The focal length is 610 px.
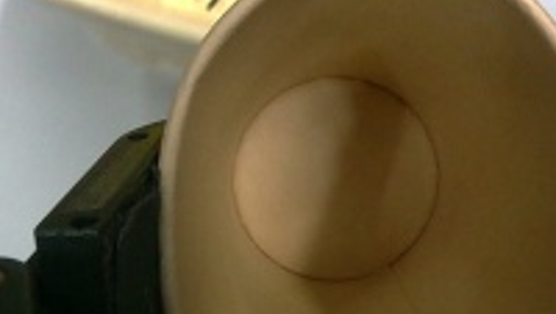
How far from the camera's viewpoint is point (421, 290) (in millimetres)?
118

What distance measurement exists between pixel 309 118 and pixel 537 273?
0.07 meters

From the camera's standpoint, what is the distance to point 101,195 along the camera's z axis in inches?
2.96

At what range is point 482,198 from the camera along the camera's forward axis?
106mm

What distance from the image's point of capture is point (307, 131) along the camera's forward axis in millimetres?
149

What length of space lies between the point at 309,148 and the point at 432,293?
50mm

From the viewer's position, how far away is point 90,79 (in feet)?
1.22

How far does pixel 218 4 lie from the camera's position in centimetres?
35.1

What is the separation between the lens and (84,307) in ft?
0.23

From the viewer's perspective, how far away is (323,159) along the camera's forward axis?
0.15 m

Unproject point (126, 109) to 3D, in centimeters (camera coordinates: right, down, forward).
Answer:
(-9.0, -2.9, 36.9)

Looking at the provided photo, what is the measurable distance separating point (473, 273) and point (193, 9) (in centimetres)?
28.1

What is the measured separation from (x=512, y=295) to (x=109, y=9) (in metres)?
0.17

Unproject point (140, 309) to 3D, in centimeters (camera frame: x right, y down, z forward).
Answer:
(-1.7, 1.9, 7.6)

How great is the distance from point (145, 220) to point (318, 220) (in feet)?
0.26

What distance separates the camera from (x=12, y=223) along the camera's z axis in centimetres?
37.1

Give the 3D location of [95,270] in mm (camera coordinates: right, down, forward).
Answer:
(-20, 12, 68)
